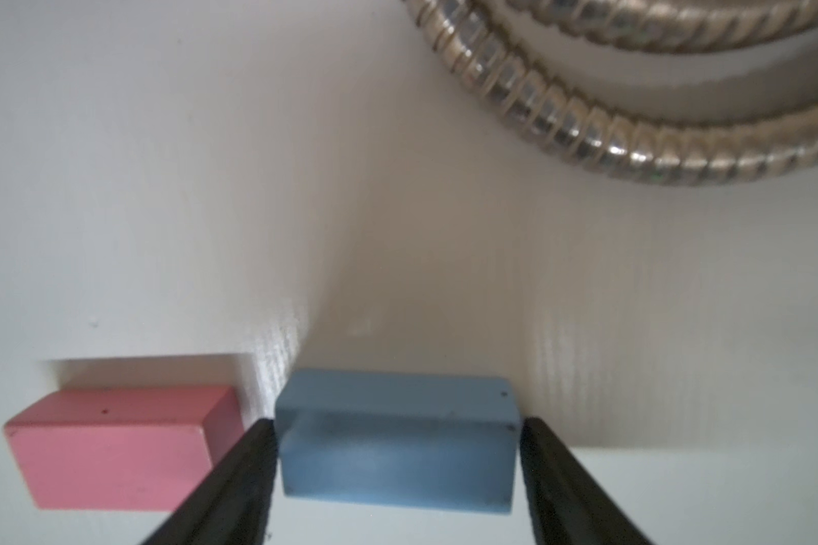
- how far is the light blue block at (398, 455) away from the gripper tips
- Approximately 1.1cm.
